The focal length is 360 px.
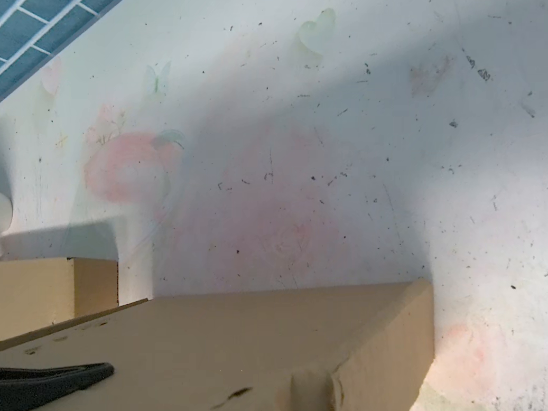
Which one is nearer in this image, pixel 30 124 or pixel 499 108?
pixel 499 108

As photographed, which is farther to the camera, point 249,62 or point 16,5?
point 16,5

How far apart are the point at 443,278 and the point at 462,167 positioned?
2.75 inches

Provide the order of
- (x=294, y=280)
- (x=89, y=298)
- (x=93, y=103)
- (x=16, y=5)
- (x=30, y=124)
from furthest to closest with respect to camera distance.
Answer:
(x=30, y=124) > (x=16, y=5) > (x=93, y=103) > (x=89, y=298) > (x=294, y=280)

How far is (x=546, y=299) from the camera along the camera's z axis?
0.20m

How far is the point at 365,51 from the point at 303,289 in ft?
0.59

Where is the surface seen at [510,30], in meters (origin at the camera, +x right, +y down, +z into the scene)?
(0.150, -0.102, 0.233)

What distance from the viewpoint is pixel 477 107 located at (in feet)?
0.78

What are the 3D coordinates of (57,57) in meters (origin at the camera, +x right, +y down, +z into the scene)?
(-0.297, -0.186, 0.555)

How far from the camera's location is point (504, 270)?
0.692ft

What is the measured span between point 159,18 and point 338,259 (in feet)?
1.08

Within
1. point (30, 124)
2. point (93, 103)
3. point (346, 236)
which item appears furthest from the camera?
point (30, 124)

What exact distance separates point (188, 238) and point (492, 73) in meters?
0.29

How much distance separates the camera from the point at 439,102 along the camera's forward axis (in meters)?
0.25

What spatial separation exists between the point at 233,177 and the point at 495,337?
0.808 feet

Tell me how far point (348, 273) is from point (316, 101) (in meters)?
0.14

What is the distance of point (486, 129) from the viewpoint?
0.757ft

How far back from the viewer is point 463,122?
240 millimetres

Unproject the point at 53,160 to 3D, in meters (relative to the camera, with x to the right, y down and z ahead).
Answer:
(-0.307, -0.054, 0.539)

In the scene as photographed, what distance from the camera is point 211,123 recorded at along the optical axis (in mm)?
372

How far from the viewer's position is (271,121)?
0.33 m

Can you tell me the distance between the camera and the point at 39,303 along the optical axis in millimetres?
419

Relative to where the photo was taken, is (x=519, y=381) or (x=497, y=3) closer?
(x=519, y=381)
